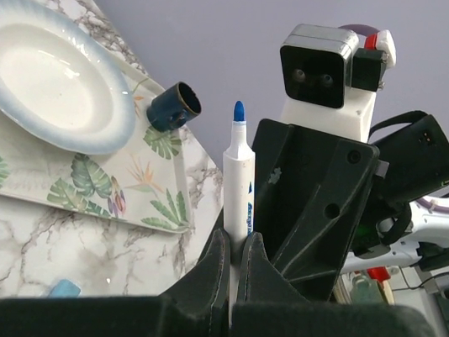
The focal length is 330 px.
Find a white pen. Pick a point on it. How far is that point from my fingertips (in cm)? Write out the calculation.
Where the fingertips would meet: pixel (241, 240), depth ≈ 14.9 cm
White pen: pixel (238, 178), depth ≈ 12.3 cm
Ahead = object depth − fingertip depth = 12.3 − 14.9 = -2.6 cm
Right of the fingertips ≈ 0.0 cm
Down from the fingertips ≈ -2.6 cm
Distance = √(ahead² + right² + down²) = √((-2.6)² + 0.0² + (-2.6)²) = 3.7 cm
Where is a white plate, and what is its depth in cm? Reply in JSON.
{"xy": [51, 72], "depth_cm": 42.0}
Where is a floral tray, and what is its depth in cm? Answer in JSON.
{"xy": [86, 191], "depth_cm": 41.3}
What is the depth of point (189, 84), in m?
0.70
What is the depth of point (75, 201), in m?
0.39
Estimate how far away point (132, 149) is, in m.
0.52
